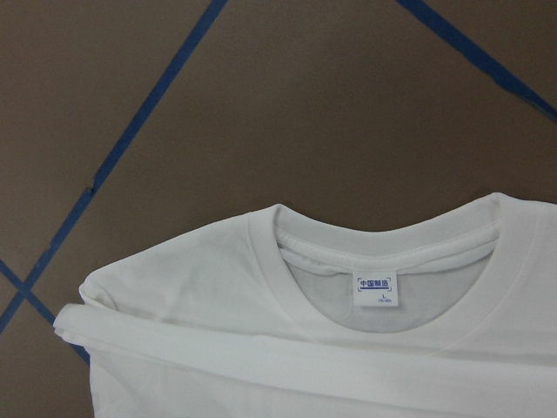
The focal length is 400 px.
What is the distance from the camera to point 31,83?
0.345 m

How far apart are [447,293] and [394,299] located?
0.035m

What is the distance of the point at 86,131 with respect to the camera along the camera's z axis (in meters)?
0.335

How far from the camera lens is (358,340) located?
0.293 meters

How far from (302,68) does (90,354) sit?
0.989ft

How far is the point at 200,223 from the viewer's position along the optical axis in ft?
1.043

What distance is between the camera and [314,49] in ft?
0.920

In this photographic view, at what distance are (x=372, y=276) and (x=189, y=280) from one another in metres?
0.143

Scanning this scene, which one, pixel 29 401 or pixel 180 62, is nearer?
pixel 180 62

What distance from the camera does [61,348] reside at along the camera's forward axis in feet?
1.223

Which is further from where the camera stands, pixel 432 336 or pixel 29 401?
pixel 29 401

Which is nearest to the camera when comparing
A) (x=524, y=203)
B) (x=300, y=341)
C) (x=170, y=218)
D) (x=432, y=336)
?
(x=524, y=203)

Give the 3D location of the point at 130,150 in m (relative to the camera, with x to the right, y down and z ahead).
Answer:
(-0.121, -0.046, 0.325)

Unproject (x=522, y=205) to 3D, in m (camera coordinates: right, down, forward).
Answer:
(0.154, -0.002, 0.255)

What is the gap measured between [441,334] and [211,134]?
219 mm

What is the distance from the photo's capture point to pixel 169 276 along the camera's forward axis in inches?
12.86

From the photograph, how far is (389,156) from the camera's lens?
0.276 m

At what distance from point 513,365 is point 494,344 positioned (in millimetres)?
17

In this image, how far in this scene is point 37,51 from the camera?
1.112 ft

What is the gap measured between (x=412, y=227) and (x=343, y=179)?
2.26 inches

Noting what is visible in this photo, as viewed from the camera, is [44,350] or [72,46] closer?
[72,46]

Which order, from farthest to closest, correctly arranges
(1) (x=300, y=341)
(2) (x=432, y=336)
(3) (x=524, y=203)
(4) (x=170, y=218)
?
(4) (x=170, y=218) → (1) (x=300, y=341) → (2) (x=432, y=336) → (3) (x=524, y=203)

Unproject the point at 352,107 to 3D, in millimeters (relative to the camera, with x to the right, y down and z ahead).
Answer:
(50, -69, 279)
